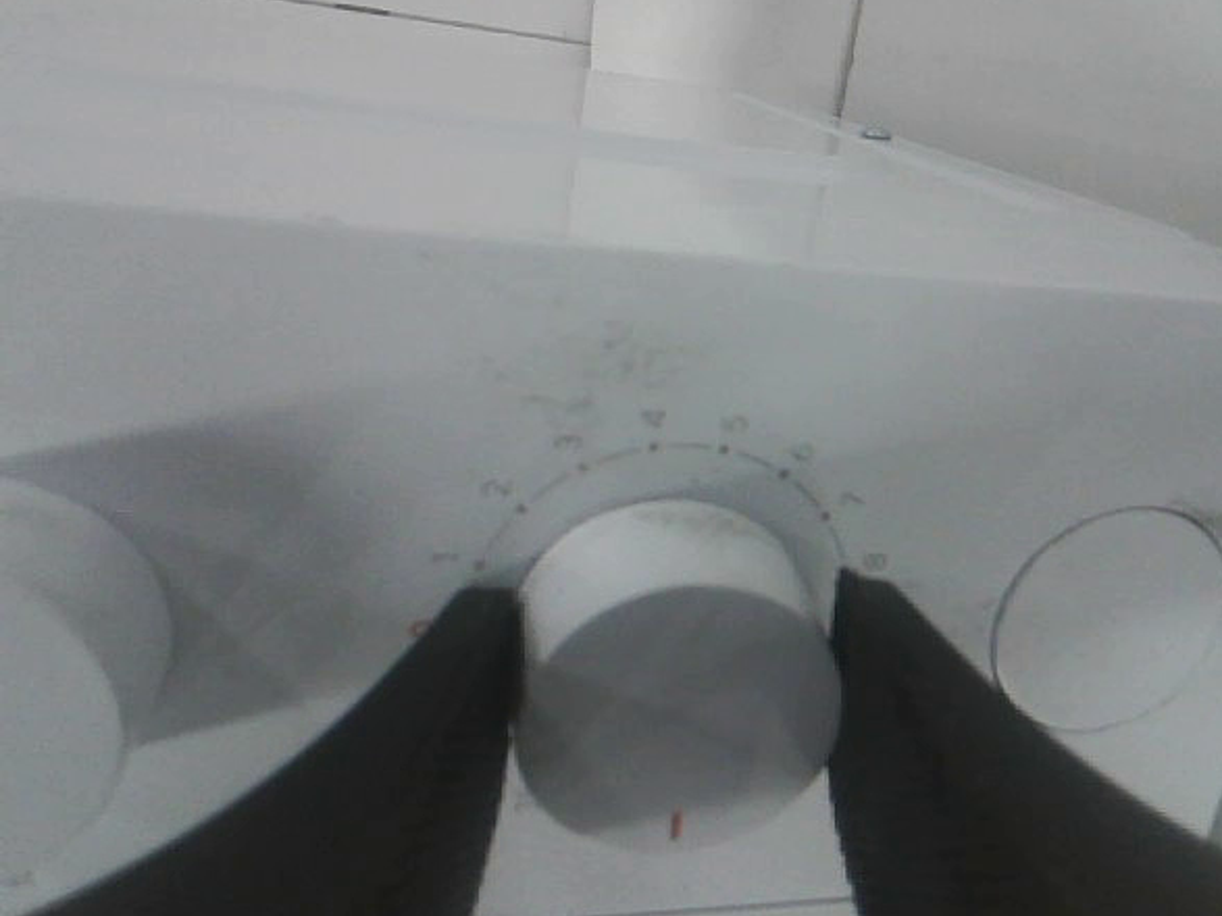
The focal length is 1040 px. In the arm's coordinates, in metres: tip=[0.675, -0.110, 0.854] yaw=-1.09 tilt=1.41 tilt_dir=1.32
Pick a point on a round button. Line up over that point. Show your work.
Round button: pixel (681, 696)
Where the gripper would land: (668, 667)
Offset right in the image ≈ 0.010 m
Offset up in the image ≈ -0.004 m
Image right, in the arm's axes = (cos(yaw), sin(yaw)) = (cos(-1.09), sin(-1.09)) = (0.462, -0.887)
Image up, in the arm's axes = (-sin(yaw), cos(yaw)) = (0.887, 0.462)
Move = offset right * image right + offset up * image up = 0.010 * (0.462, -0.887) + (-0.004) * (0.887, 0.462) = (0.001, -0.011) m
New position = tip + move = (0.675, -0.110) + (0.001, -0.011) = (0.676, -0.121) m
Length of the move = sqrt(0.001^2 + (-0.011)^2) = 0.011 m
Lined up already (within 0.02 m)? 0.011 < 0.02, so yes
